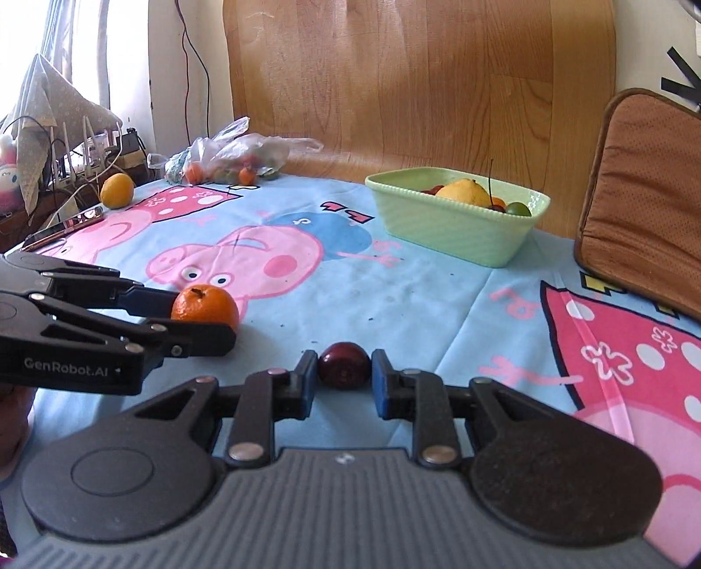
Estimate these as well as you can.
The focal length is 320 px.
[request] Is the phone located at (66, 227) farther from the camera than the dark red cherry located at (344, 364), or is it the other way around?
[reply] The phone
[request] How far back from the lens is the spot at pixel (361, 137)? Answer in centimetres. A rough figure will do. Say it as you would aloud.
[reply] Fifty-three centimetres
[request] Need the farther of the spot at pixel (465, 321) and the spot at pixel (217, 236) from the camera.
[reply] The spot at pixel (217, 236)
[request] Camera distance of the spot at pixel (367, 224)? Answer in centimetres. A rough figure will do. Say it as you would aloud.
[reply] Thirty-five centimetres
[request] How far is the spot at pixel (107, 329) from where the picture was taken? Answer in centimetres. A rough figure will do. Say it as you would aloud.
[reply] Ten centimetres
